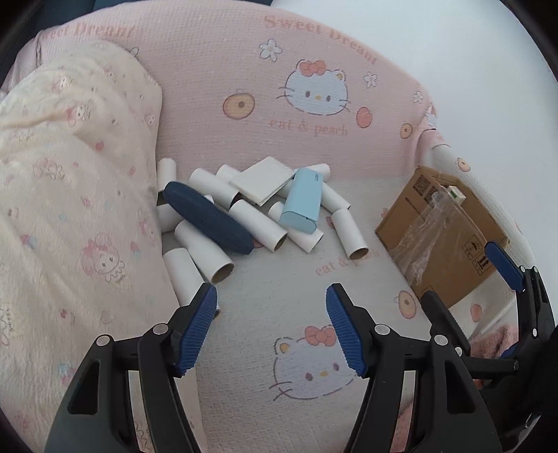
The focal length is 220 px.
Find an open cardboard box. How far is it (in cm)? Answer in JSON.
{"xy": [443, 237], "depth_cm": 29.6}
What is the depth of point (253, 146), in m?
0.46
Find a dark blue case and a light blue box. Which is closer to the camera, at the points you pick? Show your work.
Dark blue case: pixel (209, 218), depth ≈ 28.0 cm
Light blue box: pixel (302, 199), depth ≈ 36.3 cm
Compare the depths: 28.0 < 36.3
Closer: dark blue case
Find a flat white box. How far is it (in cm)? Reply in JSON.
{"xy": [265, 179], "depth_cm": 40.3}
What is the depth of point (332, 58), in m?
0.40
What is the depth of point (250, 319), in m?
0.27
